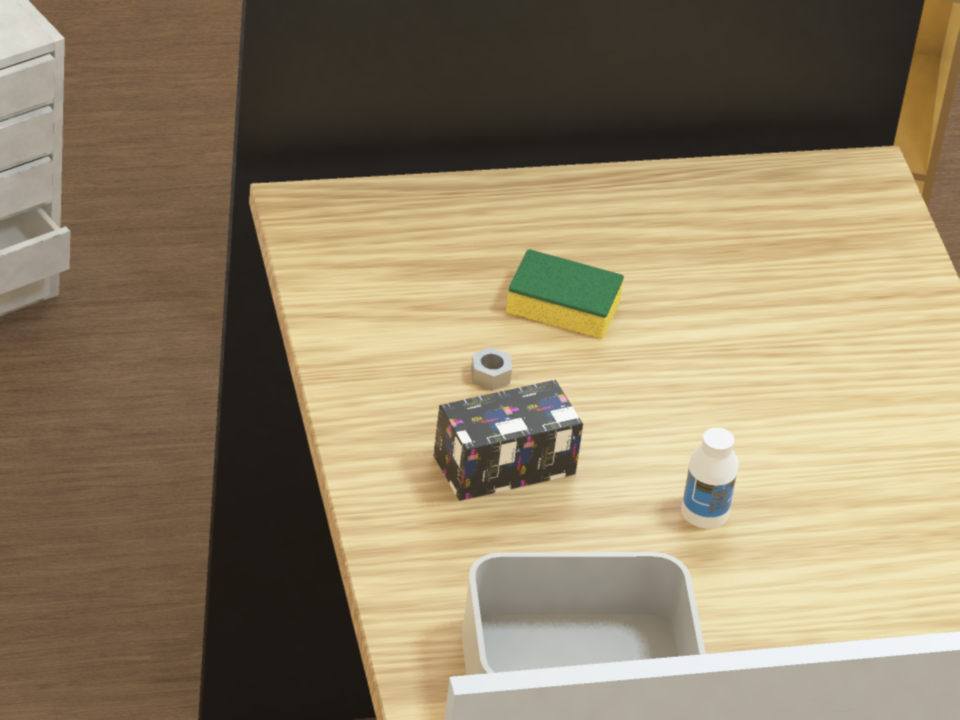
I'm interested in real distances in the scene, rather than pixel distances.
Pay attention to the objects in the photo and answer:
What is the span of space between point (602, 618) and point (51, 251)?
1.703 metres

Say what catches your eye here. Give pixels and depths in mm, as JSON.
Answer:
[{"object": "bottle", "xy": [710, 480], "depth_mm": 3560}, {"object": "box", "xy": [507, 439], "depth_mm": 3568}]

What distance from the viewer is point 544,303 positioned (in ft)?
12.431

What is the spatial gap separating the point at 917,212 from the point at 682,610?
2.427 feet

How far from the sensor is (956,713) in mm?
3149

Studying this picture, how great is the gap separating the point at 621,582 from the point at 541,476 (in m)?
0.193

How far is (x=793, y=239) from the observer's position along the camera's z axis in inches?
155.42

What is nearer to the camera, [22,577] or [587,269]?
[587,269]

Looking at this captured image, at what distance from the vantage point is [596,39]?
12.947ft

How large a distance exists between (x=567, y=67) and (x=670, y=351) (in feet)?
1.201

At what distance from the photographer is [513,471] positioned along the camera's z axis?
360.1cm

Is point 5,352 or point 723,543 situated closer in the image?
point 723,543

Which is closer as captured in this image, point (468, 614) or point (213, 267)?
point (468, 614)

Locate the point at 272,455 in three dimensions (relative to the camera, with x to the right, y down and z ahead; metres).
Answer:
(-0.241, 0.111, 4.267)

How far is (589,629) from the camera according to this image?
3.481 m

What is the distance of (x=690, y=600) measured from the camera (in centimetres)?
341.3

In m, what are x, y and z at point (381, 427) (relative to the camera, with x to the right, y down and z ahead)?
(-0.098, 0.067, 3.667)

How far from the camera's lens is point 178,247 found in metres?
5.253
